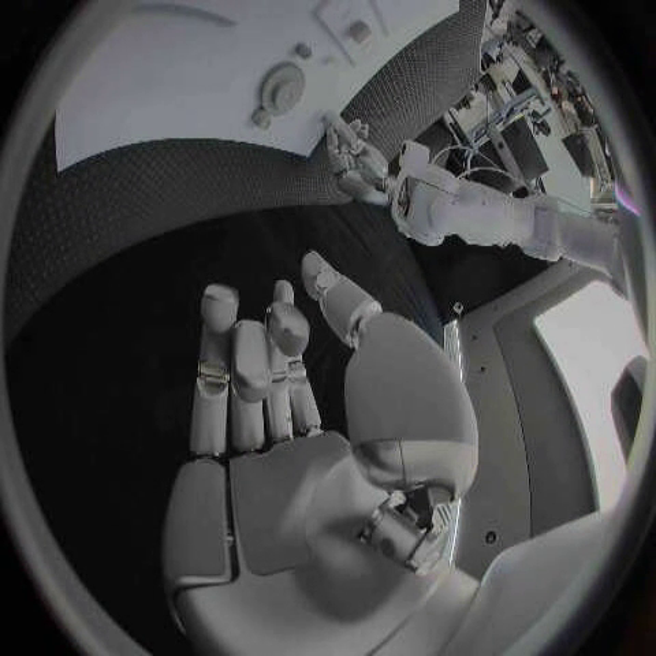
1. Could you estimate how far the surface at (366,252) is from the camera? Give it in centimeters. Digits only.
167.9
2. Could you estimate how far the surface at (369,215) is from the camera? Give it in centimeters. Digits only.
182.4
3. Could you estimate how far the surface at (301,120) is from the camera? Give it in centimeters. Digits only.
22.1
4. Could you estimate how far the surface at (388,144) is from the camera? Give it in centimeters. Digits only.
46.0
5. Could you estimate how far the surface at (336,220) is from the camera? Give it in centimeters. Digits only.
140.2
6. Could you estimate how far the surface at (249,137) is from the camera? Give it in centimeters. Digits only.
19.2
